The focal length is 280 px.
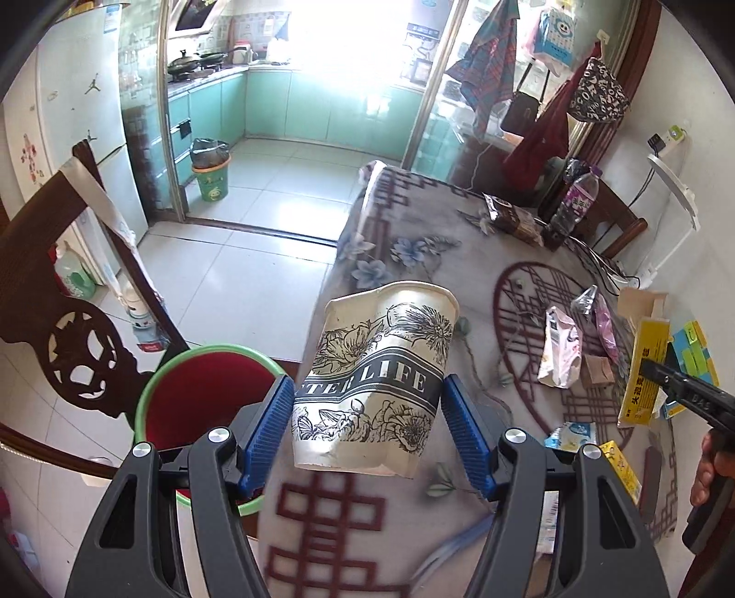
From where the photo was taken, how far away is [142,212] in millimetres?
1189

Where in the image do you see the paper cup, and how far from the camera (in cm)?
(381, 377), 10.0 cm

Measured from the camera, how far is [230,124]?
1.860 m

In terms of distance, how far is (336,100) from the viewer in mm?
1940

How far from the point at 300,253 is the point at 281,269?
146mm

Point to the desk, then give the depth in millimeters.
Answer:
(381, 258), 425 millimeters

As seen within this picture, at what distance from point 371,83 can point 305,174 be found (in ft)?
3.276

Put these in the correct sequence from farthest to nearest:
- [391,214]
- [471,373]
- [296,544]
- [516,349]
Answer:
[391,214]
[516,349]
[471,373]
[296,544]

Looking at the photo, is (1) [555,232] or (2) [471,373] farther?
(1) [555,232]

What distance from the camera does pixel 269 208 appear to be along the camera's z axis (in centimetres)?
160.3

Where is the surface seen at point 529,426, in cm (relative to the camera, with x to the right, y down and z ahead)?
(21.4, 15.4, 30.6)

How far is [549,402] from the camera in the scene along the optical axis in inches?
13.11

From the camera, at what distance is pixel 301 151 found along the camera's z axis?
216.3 cm

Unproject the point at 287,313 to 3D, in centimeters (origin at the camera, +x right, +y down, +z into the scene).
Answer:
(-34.9, 1.8, 119.6)

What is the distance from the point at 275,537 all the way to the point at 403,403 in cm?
22.8

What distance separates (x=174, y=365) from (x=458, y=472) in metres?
0.402

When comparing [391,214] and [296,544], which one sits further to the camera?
[391,214]

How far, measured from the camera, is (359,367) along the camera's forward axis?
0.108m

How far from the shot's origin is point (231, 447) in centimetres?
7.0
